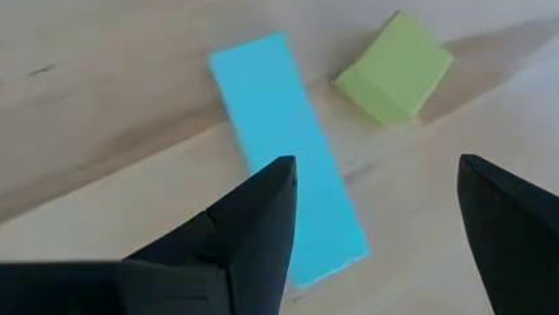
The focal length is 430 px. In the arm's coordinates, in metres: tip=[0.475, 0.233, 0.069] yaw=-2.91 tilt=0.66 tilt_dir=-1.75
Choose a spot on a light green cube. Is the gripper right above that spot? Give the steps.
Light green cube: pixel (393, 69)
Going straight down, the gripper lands at: (330, 182)
Gap right in the image ~ 0.020 m
Gap up in the image ~ 0.041 m
Image right, in the arm's axes = (cos(yaw), sin(yaw)) = (cos(-2.91), sin(-2.91)) = (-0.973, -0.230)
Image up, in the arm's axes = (-sin(yaw), cos(yaw)) = (0.230, -0.973)
Move = gap right * image right + gap up * image up = 0.020 * (-0.973, -0.230) + 0.041 * (0.230, -0.973) = (-0.010, -0.044) m
Goal = tip + move = (0.475, 0.233) + (-0.010, -0.044) = (0.465, 0.189) m
Length of the move = sqrt((-0.010)**2 + (-0.044)**2) = 0.045 m
Lined up (within 0.02 m)? 0.045 >= 0.02, so no
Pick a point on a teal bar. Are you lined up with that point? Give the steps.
Teal bar: pixel (303, 142)
Going straight down, the gripper lands at: (330, 182)
Gap right in the image ~ -0.010 m
Gap up in the image ~ 0.014 m
Image right, in the arm's axes = (cos(yaw), sin(yaw)) = (cos(-2.91), sin(-2.91)) = (-0.973, -0.230)
Image up, in the arm's axes = (-sin(yaw), cos(yaw)) = (0.230, -0.973)
Move = gap right * image right + gap up * image up = -0.010 * (-0.973, -0.230) + 0.014 * (0.230, -0.973) = (0.013, -0.011) m
Goal = tip + move = (0.475, 0.233) + (0.013, -0.011) = (0.488, 0.222) m
Length of the move = sqrt(0.013**2 + (-0.011)**2) = 0.017 m
Lined up (within 0.02 m)? 0.017 < 0.02, so yes
